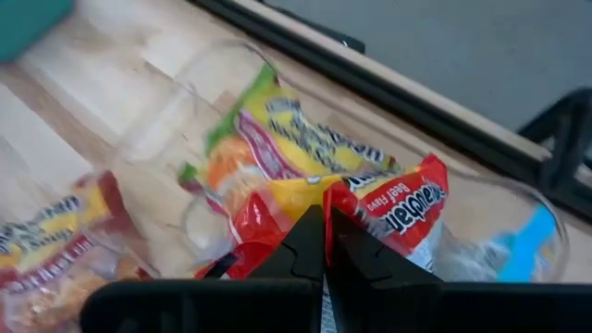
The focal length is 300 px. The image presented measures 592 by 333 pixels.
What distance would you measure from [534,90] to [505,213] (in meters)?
1.295

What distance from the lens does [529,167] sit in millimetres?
252

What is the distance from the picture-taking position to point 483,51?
130.2cm

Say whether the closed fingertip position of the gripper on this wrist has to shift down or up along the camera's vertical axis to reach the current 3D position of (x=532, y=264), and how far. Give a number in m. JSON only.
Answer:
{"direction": "down", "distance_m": 0.024}

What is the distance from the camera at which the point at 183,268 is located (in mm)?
278

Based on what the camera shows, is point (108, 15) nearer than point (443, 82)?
Yes

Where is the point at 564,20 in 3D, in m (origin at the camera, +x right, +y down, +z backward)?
(1.172, -0.639, -1.301)

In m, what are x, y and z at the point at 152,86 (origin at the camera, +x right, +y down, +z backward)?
(-0.169, -0.095, -0.351)

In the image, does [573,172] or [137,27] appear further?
[137,27]

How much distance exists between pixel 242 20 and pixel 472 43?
1.343 m

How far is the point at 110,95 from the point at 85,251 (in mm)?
194

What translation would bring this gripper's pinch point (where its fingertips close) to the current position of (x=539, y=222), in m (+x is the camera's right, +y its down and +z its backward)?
(0.099, 0.006, -0.024)

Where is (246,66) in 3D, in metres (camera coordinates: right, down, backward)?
(-0.056, -0.116, -0.343)

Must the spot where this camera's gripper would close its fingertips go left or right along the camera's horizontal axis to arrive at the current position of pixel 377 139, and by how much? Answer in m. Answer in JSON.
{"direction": "right", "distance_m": 0.070}

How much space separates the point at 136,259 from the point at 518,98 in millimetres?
1457

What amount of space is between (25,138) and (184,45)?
0.707ft

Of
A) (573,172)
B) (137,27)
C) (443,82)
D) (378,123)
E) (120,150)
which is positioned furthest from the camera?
(443,82)

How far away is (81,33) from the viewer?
0.395m

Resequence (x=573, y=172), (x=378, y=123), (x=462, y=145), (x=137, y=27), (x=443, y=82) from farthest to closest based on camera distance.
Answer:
(x=443, y=82)
(x=137, y=27)
(x=378, y=123)
(x=462, y=145)
(x=573, y=172)

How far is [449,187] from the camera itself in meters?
0.269

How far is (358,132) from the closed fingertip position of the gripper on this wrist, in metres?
0.203

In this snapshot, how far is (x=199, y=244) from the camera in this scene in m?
0.283

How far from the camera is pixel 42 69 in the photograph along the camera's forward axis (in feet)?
1.255

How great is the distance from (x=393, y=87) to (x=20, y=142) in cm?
42.4

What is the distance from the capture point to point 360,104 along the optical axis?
30.7 centimetres

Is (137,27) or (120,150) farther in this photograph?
(137,27)

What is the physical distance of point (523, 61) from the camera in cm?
126.3
